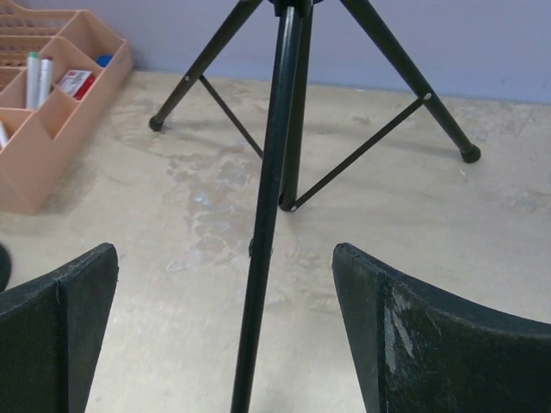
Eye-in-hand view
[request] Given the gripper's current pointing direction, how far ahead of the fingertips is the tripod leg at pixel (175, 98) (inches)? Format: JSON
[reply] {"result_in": 10.8}
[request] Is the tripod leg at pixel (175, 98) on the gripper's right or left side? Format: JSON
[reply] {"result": "left"}
